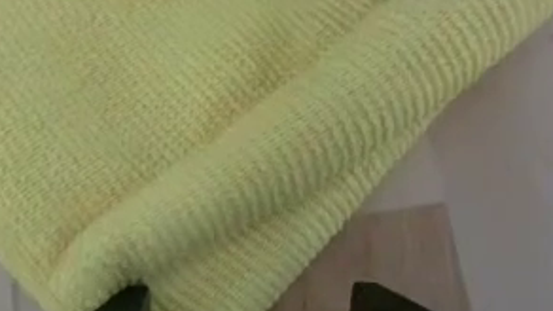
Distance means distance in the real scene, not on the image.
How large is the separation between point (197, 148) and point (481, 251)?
60 millimetres

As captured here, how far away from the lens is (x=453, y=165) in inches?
5.24

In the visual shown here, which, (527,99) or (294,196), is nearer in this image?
(294,196)

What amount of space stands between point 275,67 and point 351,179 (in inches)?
1.15

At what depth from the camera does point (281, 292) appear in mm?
118

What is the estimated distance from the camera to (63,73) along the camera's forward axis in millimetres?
127

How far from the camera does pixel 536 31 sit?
0.146 meters

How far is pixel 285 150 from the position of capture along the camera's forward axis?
0.375ft

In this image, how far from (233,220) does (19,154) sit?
46 millimetres

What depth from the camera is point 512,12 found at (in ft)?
0.411

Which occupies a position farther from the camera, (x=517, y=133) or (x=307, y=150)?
(x=517, y=133)

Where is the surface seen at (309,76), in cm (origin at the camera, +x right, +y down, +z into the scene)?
(0.6, -1.5, 12.0)

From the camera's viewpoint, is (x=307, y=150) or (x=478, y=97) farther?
(x=478, y=97)

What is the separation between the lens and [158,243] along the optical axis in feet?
0.353

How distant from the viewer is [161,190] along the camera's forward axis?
111mm

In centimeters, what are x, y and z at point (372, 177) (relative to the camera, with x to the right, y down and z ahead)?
(1.8, 0.5, 12.5)

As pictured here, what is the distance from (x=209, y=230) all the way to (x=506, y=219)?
6.1 cm

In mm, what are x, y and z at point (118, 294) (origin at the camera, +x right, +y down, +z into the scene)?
(-26, 23, 97)

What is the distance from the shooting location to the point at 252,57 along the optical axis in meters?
0.133

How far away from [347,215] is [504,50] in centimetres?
4.4

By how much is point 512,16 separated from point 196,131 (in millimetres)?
64
